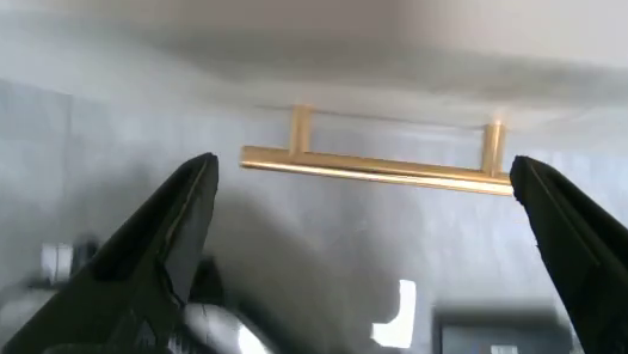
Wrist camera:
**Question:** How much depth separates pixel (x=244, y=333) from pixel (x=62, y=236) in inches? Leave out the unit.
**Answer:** 13.1

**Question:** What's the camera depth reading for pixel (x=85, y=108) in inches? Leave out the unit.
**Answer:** 29.3

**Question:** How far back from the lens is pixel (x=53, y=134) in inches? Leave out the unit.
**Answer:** 29.9

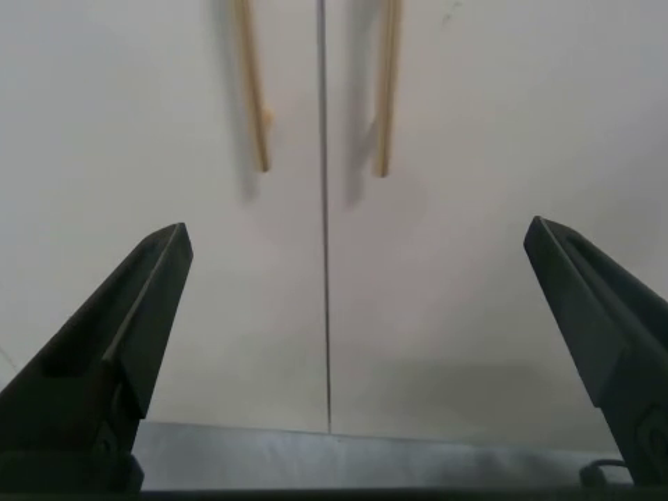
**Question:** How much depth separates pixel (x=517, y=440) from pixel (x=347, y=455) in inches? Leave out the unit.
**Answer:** 5.0

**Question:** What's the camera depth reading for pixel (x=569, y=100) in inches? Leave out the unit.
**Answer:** 11.6

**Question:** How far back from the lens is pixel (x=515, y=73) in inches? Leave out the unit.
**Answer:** 11.2

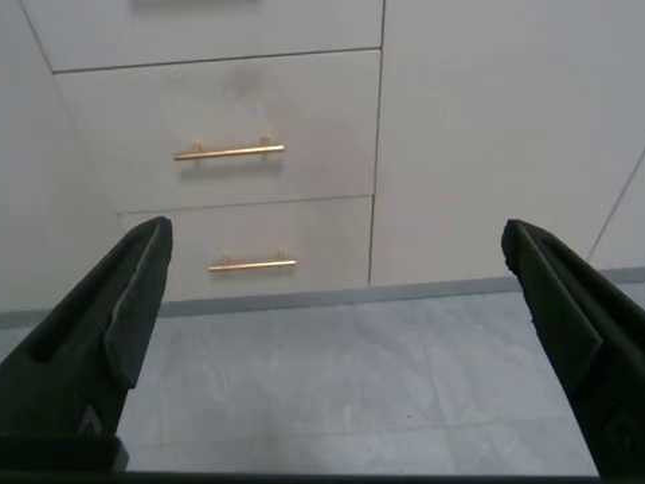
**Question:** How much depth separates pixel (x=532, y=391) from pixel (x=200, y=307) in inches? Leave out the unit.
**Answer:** 5.3

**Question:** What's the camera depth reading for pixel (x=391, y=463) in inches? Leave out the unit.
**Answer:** 29.9

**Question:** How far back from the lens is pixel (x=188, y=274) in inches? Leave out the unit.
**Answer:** 34.1

